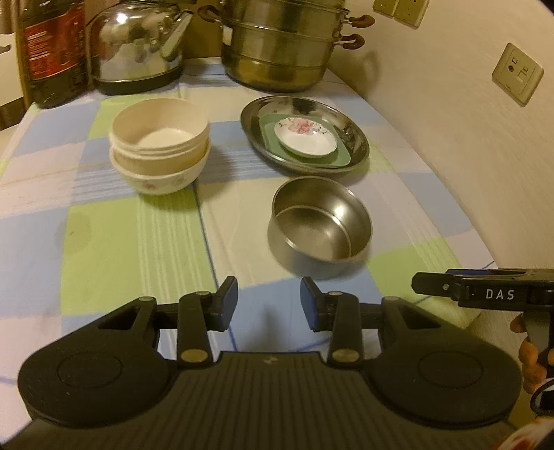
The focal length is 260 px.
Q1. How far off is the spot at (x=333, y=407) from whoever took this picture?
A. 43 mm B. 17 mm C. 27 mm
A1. A. 43 mm

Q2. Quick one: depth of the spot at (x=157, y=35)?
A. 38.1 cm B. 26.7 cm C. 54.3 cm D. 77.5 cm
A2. A. 38.1 cm

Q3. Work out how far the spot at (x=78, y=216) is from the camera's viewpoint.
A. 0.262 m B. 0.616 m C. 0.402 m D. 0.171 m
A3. A. 0.262 m

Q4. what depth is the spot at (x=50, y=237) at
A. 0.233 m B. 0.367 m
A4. A. 0.233 m

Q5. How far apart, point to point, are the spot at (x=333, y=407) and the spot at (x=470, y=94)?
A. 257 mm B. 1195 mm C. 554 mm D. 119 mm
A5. C. 554 mm

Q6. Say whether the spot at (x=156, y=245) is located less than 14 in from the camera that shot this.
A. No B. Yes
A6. B. Yes

